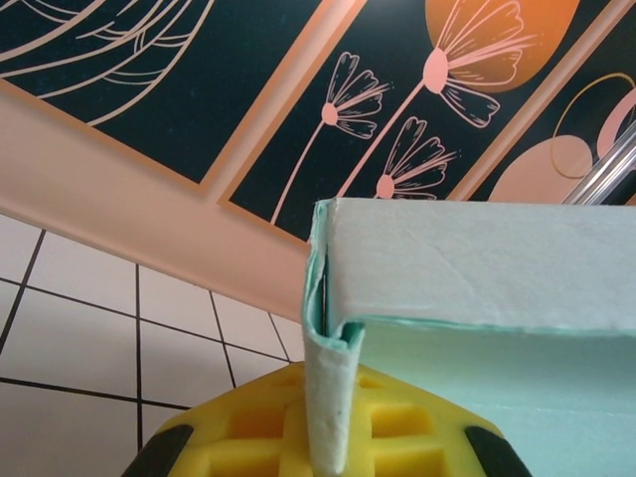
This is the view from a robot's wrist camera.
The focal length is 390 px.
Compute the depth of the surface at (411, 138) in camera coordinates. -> Approximately 56.7 centimeters
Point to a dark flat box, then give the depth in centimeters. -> Not in view
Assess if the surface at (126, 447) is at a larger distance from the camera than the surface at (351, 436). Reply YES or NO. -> YES
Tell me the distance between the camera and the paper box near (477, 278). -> Approximately 5.2 centimeters
